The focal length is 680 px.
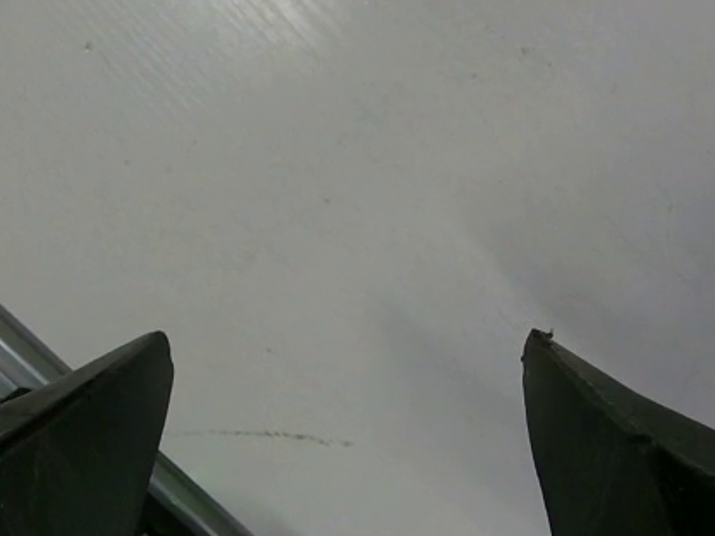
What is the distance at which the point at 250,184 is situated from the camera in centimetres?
25.9

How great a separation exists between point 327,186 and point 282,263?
39 mm

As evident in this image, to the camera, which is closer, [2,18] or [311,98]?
[311,98]

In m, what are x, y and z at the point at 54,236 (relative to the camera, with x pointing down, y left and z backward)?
(-0.014, 0.133, -0.298)

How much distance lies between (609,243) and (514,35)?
3.00 inches

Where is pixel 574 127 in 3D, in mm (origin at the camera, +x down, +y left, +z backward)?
(-45, -70, -217)

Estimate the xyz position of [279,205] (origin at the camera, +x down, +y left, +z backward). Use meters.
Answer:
(-0.024, 0.030, -0.259)

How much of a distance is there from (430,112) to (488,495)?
162mm

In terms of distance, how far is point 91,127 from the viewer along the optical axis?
10.64 inches

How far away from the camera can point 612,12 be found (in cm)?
20.1

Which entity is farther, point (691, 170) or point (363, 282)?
point (363, 282)

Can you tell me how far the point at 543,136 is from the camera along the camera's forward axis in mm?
221

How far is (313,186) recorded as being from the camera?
0.25 m

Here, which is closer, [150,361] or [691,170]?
[150,361]

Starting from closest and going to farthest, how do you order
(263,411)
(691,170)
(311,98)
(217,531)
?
(691,170), (311,98), (263,411), (217,531)

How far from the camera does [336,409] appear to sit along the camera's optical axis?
0.29 m

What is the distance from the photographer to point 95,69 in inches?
10.22

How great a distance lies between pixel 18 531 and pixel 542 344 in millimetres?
98

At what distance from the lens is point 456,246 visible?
0.24m

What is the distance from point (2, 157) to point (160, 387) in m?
0.20

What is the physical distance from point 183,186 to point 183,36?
5.7 cm

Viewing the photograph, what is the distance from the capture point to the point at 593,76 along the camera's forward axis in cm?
20.9

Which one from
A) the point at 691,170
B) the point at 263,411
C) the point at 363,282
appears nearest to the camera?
the point at 691,170
